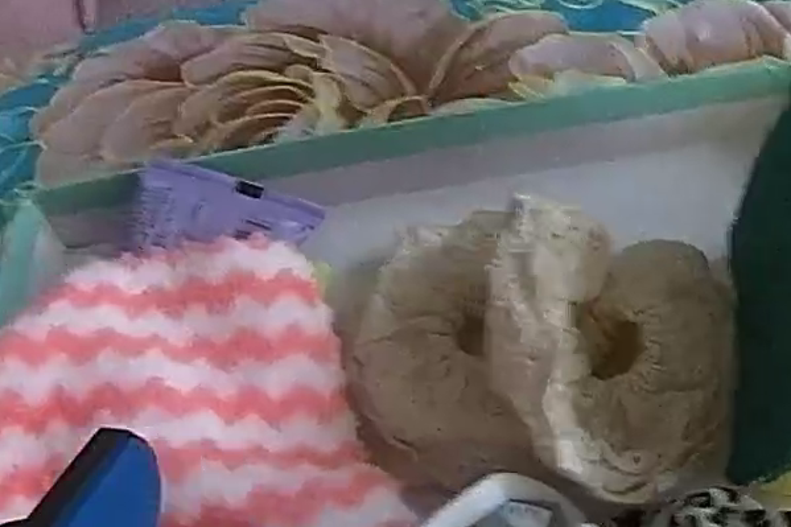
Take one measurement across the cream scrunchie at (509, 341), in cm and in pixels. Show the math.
True span ≈ 10.0 cm
Edges: (357, 329), (730, 364)
Span in pixels = √((730 - 357)² + (364 - 329)²) = 375 px
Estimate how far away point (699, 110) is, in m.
0.27
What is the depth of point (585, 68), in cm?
32.6
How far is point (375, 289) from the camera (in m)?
0.23
